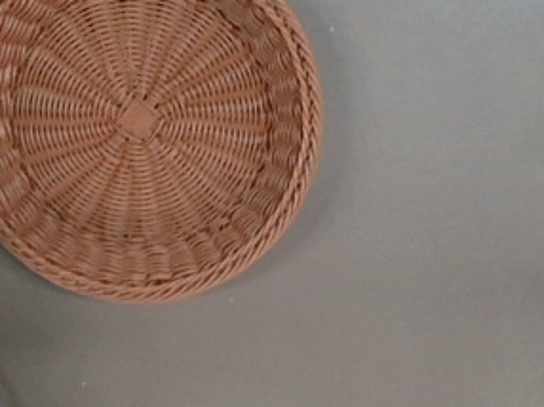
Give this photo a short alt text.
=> Round brown wicker basket on a grey surface
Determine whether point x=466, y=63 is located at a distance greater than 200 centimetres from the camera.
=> No
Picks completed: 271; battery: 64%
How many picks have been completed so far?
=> So far, 271 picks have been completed.
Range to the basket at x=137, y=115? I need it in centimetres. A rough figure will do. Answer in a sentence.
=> The camera sees the basket at x=137, y=115 at a depth of 61 centimetres.
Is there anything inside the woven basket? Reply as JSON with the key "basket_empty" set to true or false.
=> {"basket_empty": true}
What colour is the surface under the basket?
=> Plain grey
